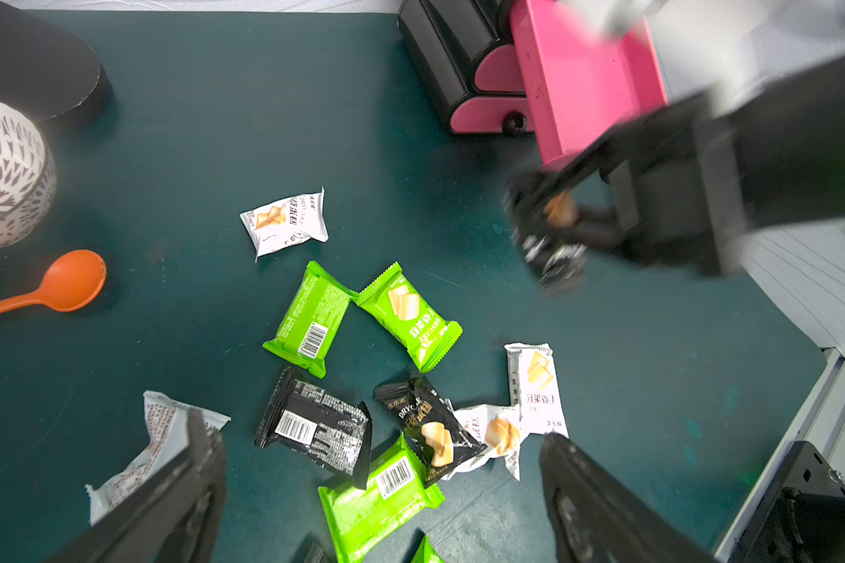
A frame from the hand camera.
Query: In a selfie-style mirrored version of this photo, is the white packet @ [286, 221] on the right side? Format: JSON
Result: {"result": "yes"}
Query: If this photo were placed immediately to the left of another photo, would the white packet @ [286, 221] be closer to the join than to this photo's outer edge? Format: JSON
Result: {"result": "no"}
